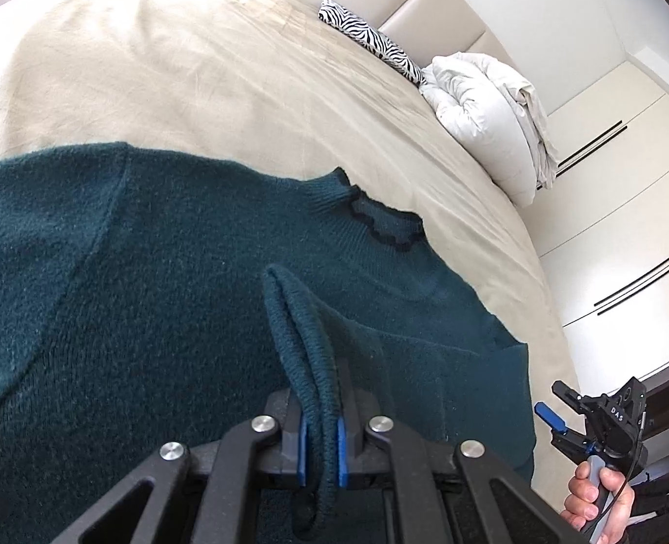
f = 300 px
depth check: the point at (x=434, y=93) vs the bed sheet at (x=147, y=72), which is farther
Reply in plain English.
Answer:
Of the two, the point at (x=434, y=93) and the bed sheet at (x=147, y=72), the farther is the point at (x=434, y=93).
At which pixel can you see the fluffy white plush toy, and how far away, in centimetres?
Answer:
The camera can't see the fluffy white plush toy from here.
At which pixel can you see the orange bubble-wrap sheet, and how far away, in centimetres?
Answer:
This image doesn't seem to have an orange bubble-wrap sheet in it.
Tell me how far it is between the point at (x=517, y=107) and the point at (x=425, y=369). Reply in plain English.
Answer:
The distance of the point at (x=517, y=107) from the point at (x=425, y=369) is about 116.4 cm.
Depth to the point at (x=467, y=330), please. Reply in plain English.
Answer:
From the viewpoint of this photo, the point at (x=467, y=330) is 29.1 cm away.
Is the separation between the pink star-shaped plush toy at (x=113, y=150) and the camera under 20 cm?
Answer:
I can't answer that: there isn't a pink star-shaped plush toy in the photo.
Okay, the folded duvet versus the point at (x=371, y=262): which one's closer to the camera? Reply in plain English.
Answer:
From the camera's viewpoint, the closer of the folded duvet and the point at (x=371, y=262) is the point at (x=371, y=262).
